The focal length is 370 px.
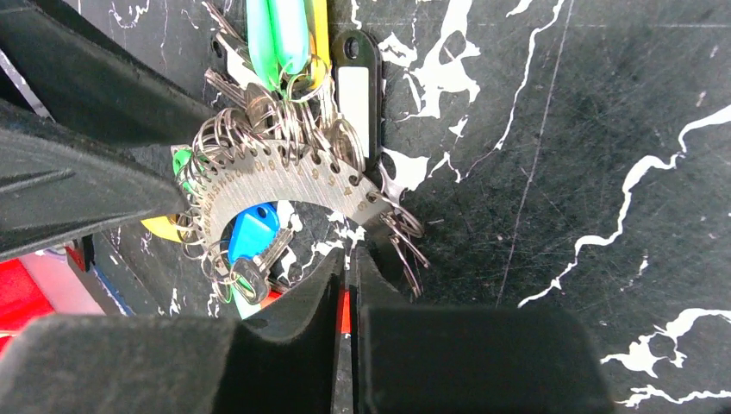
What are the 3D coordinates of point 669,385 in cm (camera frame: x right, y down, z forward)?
(8.3, 4.8, 10.2)

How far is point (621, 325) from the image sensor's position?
0.104m

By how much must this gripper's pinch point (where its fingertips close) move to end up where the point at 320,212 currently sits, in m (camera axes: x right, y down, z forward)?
(-0.012, -0.017, 0.009)

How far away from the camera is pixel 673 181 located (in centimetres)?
8.7

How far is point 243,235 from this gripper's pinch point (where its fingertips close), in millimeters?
63

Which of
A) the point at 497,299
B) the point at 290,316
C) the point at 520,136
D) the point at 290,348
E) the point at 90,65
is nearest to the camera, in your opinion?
the point at 290,348

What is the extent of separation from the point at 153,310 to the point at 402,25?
320 millimetres

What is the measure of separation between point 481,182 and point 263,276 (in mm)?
118

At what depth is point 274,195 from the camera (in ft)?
0.515

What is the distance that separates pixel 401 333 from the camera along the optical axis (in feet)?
0.107

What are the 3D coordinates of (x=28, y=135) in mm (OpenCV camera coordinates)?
(-100, -22, 110)

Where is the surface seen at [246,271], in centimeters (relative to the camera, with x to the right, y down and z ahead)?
(-6.1, 3.1, 18.9)

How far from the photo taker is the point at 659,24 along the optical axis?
80 millimetres

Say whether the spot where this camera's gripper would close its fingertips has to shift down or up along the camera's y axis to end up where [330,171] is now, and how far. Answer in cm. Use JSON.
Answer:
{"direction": "up", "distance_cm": 3.2}

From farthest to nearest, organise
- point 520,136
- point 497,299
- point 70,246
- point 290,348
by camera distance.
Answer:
point 70,246
point 497,299
point 520,136
point 290,348

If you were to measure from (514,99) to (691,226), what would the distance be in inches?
2.05

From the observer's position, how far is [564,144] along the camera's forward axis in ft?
0.321

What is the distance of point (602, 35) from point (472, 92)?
0.033 metres

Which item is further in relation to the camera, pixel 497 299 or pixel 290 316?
pixel 497 299

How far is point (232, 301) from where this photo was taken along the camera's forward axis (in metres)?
0.229

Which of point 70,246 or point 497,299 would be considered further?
point 70,246

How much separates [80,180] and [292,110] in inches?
2.92

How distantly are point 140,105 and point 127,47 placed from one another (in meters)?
0.075

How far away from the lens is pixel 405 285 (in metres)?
0.142

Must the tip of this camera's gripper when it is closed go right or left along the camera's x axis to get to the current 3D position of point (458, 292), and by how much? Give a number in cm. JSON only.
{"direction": "right", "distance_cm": 4.0}

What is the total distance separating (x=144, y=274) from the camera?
0.989ft
